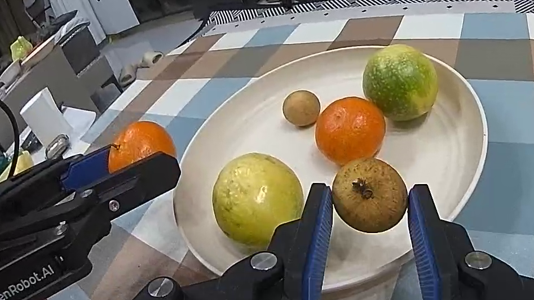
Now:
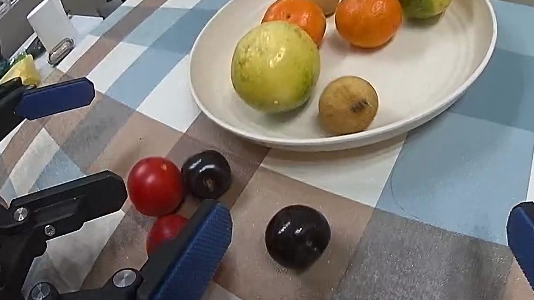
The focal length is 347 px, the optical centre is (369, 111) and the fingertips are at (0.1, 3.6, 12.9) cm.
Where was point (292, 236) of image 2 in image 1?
out of view
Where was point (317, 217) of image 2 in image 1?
out of view
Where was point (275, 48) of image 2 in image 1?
[257, 183]
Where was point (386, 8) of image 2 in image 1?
[367, 123]
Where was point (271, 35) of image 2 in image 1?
[250, 171]
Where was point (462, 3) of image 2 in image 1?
[448, 95]
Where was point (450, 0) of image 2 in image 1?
[435, 96]
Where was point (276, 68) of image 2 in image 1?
[264, 203]
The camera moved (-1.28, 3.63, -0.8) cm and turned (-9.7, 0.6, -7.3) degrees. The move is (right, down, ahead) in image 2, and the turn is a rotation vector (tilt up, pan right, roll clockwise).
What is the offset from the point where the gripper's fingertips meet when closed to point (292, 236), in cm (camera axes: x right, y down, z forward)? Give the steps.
In image 1: out of view, so can't triangulate
Depth by eye ≈ 13.2 cm
Right of the camera ≈ -3.1 cm
Down from the camera ≈ 5.1 cm
Offset = (right, down, depth) − fingertips = (-3.1, 5.1, 13.2) − (0.1, 3.6, 12.9) = (-3.2, 1.5, 0.3) cm
Between the fingers? maybe
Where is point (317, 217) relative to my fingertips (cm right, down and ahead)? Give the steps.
In image 1: out of view, so can't triangulate
Depth by eye ≈ 13.9 cm
Right of the camera ≈ -2.2 cm
Down from the camera ≈ 4.4 cm
Offset = (right, down, depth) − fingertips = (-2.2, 4.4, 13.9) − (0.1, 3.6, 12.9) = (-2.3, 0.8, 1.0) cm
Between the fingers? maybe
